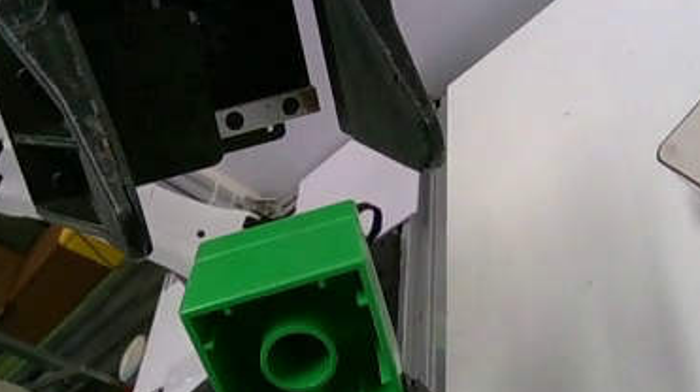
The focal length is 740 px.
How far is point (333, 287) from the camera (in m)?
0.131
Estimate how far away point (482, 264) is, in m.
0.601
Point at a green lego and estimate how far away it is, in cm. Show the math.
Position in the image: (285, 315)
Opposite edges: (214, 386), (393, 333)
Size in the image = √((393 - 214)² + (386 - 333)²) = 187 px
True size ≈ 3.2 cm
Distance = focal length × true size / size in the image = 740 × 3.2 / 187 = 12.7 cm
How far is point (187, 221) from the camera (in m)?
0.587
